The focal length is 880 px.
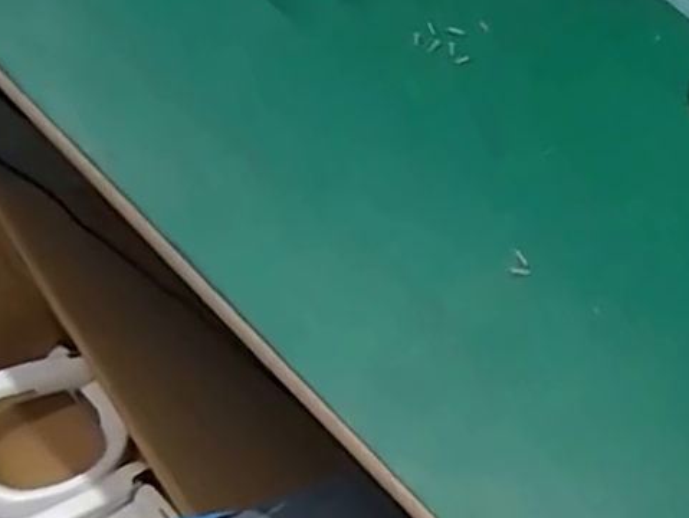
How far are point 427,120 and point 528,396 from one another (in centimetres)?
14.6

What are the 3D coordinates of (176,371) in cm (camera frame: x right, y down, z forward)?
(-14.4, 10.0, 80.5)

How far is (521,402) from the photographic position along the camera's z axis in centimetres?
33.6

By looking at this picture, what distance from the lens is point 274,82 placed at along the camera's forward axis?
0.434m

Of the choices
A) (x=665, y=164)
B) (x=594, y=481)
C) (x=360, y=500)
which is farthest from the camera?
(x=360, y=500)

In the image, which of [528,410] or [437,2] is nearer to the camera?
[528,410]

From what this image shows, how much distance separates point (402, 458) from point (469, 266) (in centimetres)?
9.0

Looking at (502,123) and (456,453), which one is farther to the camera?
(502,123)

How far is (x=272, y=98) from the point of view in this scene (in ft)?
1.412

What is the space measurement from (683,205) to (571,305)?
7.3cm

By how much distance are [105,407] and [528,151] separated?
849mm

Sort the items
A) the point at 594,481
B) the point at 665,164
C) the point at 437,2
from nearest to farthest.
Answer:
the point at 594,481 → the point at 665,164 → the point at 437,2

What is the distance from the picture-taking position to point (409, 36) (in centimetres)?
43.2

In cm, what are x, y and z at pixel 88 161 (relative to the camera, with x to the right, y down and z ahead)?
(-11.0, -4.3, 40.9)

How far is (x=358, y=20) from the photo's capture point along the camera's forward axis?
17.51 inches

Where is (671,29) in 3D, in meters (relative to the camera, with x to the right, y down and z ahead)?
(0.167, -0.118, 0.432)

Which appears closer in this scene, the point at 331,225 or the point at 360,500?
the point at 331,225

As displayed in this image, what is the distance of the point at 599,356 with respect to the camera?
34.3 centimetres

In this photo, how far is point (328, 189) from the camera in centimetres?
40.9

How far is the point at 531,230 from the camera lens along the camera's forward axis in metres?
0.373

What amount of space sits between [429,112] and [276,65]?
0.080 metres

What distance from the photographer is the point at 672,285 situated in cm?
35.4

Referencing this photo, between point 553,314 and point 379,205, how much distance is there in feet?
0.316
